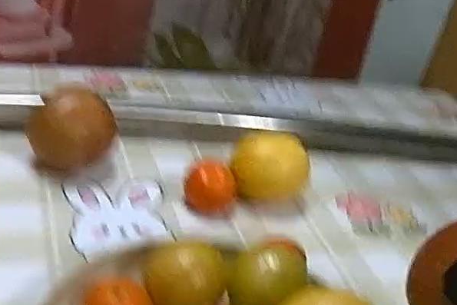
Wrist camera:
In a copy of this image mirrored left-to-right, is the brown fruit at pixel (71, 133) to the right or left of the yellow lemon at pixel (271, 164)?
right
From the camera's view, to catch the yellow lemon before it topples sideways into the brown fruit at pixel (71, 133), put the support on its left or right side?
left
